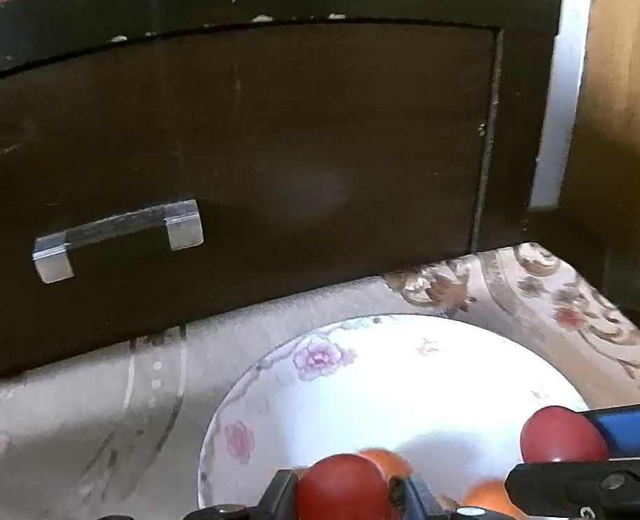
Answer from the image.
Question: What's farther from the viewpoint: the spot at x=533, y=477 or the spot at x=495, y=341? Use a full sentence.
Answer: Out of the spot at x=533, y=477 and the spot at x=495, y=341, the one further from the camera is the spot at x=495, y=341.

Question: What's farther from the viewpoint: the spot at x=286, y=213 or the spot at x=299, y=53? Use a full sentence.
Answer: Depth comparison of the spot at x=286, y=213 and the spot at x=299, y=53: the farther is the spot at x=286, y=213.

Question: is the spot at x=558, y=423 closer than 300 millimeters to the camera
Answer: yes

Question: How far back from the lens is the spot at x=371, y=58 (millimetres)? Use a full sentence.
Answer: The estimated depth of the spot at x=371, y=58 from the camera is 254 millimeters.

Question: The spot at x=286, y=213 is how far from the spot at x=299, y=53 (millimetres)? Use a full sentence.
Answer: A straight line from the spot at x=299, y=53 to the spot at x=286, y=213 would be 87 millimeters long.

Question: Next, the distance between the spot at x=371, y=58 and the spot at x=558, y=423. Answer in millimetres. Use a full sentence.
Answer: The estimated distance from the spot at x=558, y=423 to the spot at x=371, y=58 is 195 millimeters.

